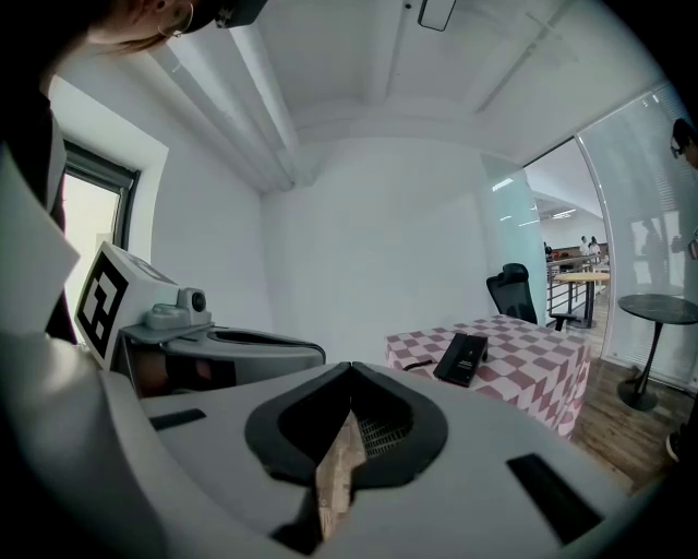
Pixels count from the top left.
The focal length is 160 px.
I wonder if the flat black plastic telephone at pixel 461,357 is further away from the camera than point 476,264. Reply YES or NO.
NO

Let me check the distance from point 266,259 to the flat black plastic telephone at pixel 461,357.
~154.1 cm

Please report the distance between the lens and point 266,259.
~140.3 cm

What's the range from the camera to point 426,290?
~141.1 cm

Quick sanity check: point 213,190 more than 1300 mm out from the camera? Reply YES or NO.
NO

